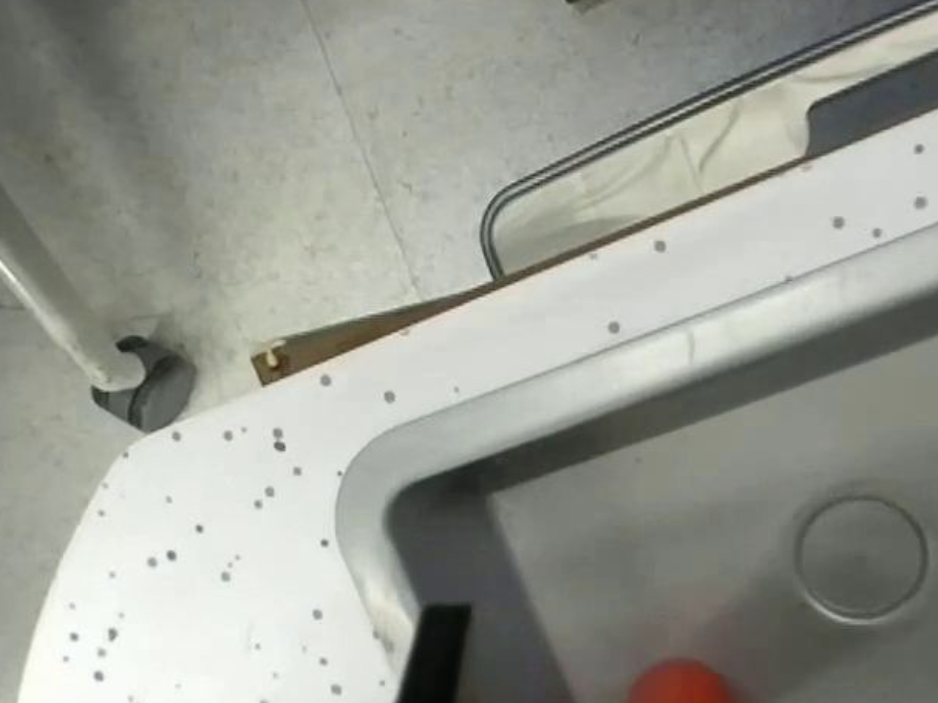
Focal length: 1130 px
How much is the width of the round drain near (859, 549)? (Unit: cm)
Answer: 3.8cm.
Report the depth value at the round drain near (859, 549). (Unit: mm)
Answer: 344mm.
